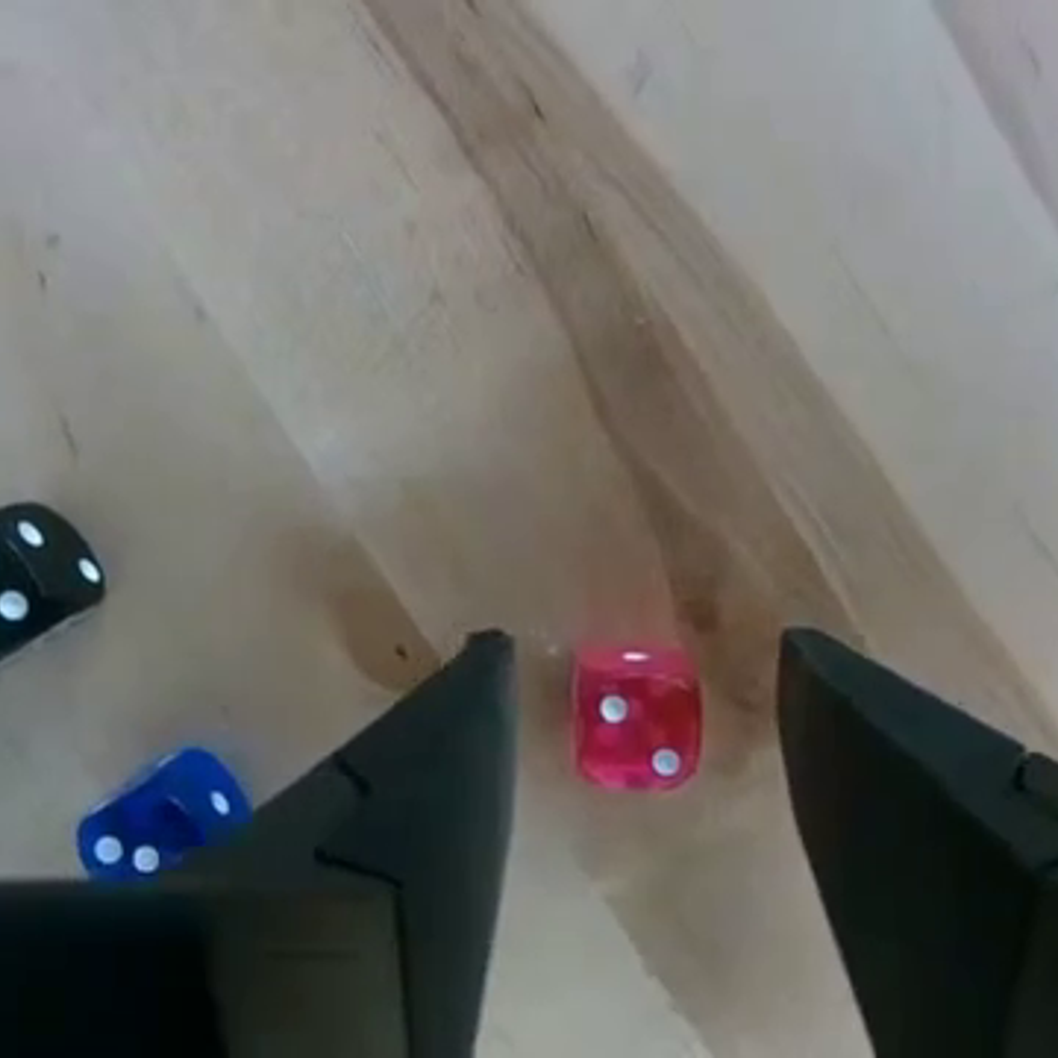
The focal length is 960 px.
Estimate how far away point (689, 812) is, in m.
0.118
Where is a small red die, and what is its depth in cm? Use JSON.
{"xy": [642, 721], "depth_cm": 10.4}
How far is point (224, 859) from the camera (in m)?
0.061
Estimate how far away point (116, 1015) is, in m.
0.037
